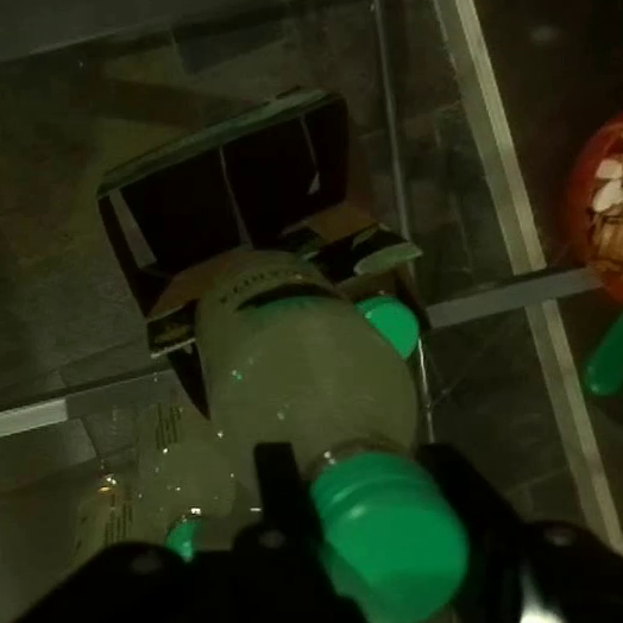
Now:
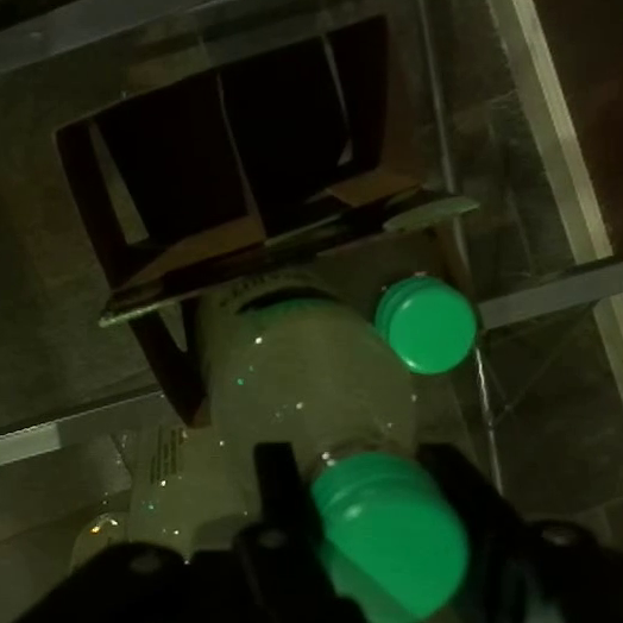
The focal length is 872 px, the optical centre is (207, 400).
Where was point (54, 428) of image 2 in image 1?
[58, 406]
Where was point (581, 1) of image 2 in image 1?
[511, 66]
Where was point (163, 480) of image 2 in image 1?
[168, 449]
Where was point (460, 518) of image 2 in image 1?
on the gripper
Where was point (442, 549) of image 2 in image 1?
on the gripper
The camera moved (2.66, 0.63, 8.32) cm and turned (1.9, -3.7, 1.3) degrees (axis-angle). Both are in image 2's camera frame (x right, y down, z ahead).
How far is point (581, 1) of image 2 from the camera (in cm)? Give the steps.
In image 1: (511, 66)
Lens distortion: small
Corrected for the turn = (511, 66) rotated by (-1.9, 3.7, -1.3) degrees = (564, 83)
Parallax in y = 83 - 1 = 82 px
Pixels from centre = 83 - 400 = -317 px
Depth = (focal length × move down - pixels from centre × move ahead) / parallax = (872 × 0.63 - (-317) × 8.32) / 82 = (549.36 - (-2637.44)) / 82 = 3186.8 / 82 = 38.9 cm
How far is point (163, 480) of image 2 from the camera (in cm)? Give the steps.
In image 1: (168, 449)
Lens distortion: small
Corrected for the turn = (168, 449) rotated by (-1.9, 3.7, -1.3) degrees = (226, 478)
Parallax in x = 226 - 163 = 63 px
Pixels from centre = 226 - 207 = 19 px
Depth = (focal length × move right - pixels from centre × move ahead) / parallax = (872 × 2.66 - 19 × 8.32) / 63 = (2319.52 - 158.08) / 63 = 2161.44 / 63 = 34.3 cm
